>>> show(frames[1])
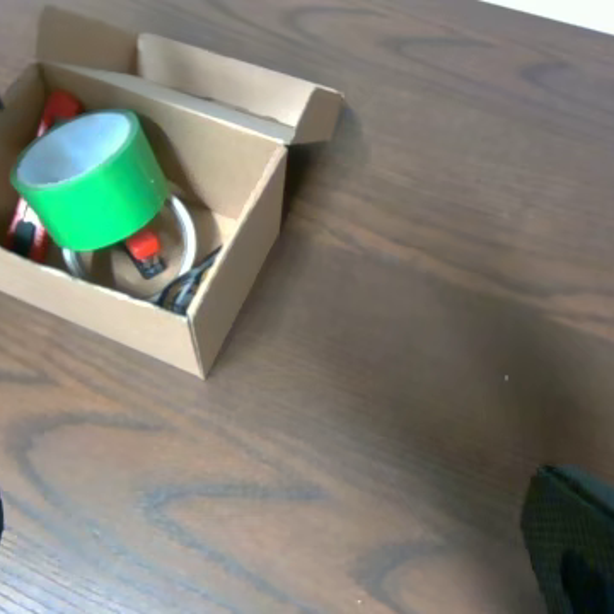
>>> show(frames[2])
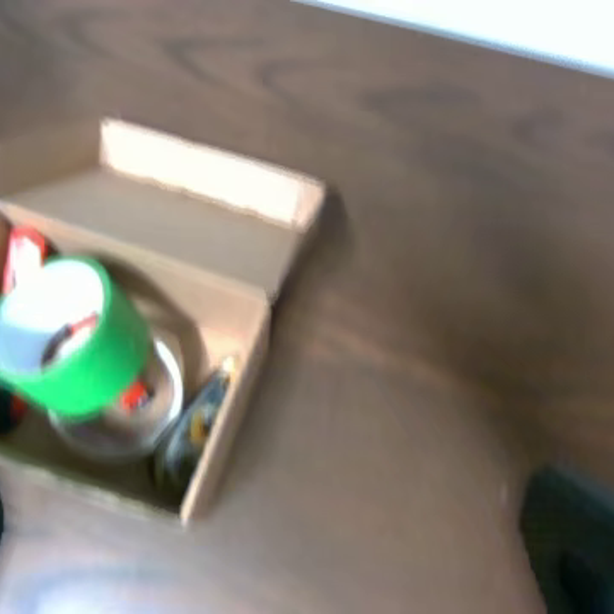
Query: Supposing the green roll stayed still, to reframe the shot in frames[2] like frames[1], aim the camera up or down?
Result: Down
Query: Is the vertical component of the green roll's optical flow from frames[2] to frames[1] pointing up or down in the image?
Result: Up
